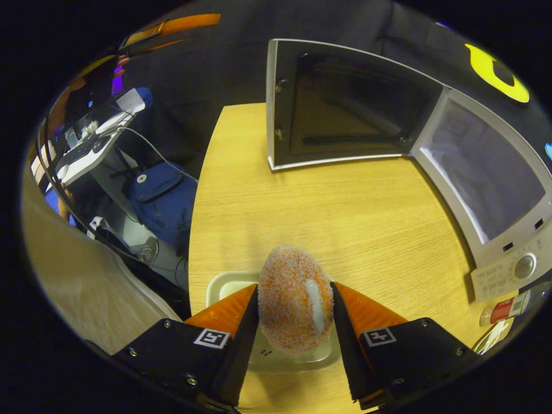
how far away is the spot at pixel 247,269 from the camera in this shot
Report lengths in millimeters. approx. 203 mm
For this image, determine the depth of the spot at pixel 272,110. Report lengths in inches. approx. 8.2 in
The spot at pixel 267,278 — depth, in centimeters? approx. 12.4 cm
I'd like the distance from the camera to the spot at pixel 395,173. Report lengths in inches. approx. 12.5 in
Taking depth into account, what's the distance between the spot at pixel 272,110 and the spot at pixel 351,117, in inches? approx. 5.0 in
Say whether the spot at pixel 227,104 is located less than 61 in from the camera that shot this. yes
